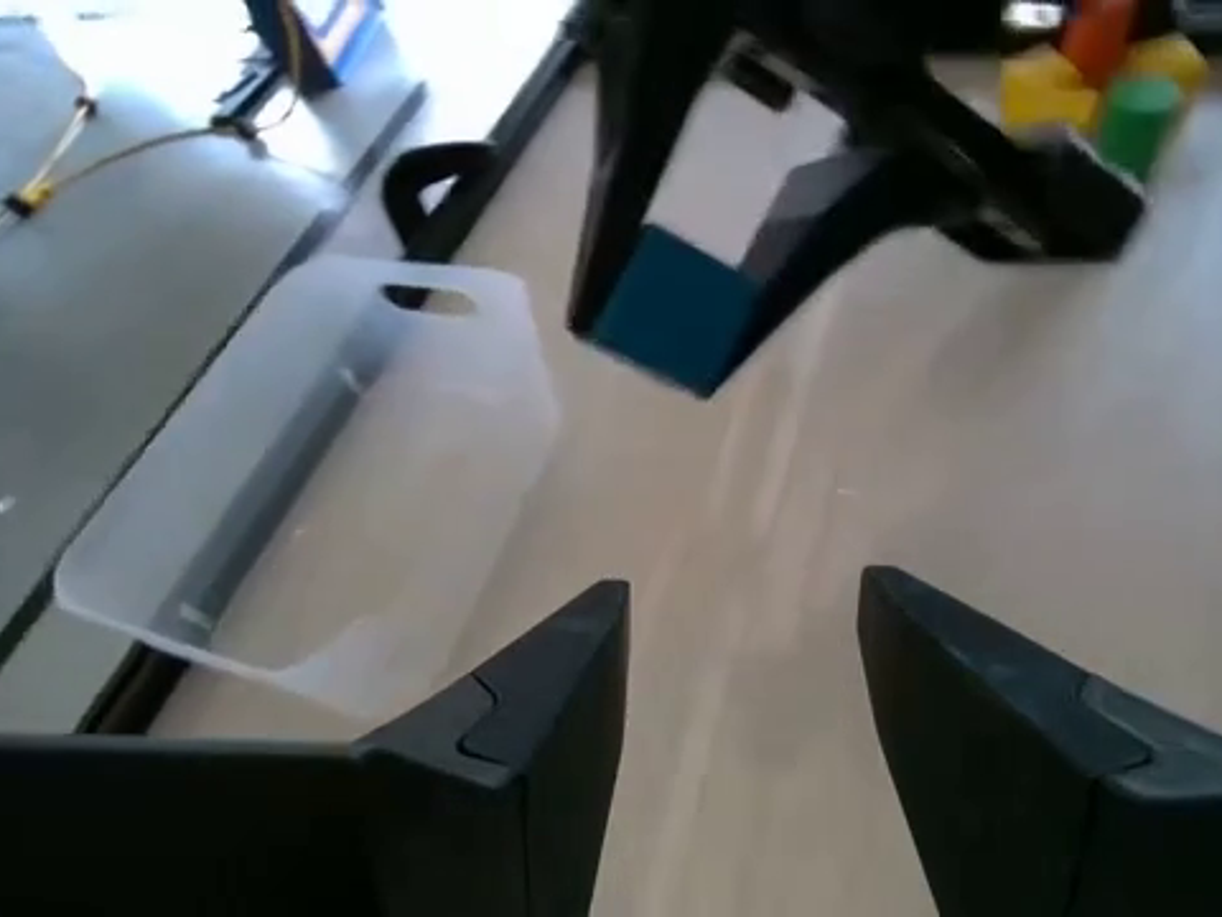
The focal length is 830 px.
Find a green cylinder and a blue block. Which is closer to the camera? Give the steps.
Green cylinder: pixel (1146, 98), depth ~ 37.8 cm
Blue block: pixel (675, 317), depth ~ 19.2 cm
Compare the depths: 19.2 < 37.8
Closer: blue block
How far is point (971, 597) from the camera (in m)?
0.324
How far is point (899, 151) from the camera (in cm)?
19.0
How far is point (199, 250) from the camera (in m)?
2.145
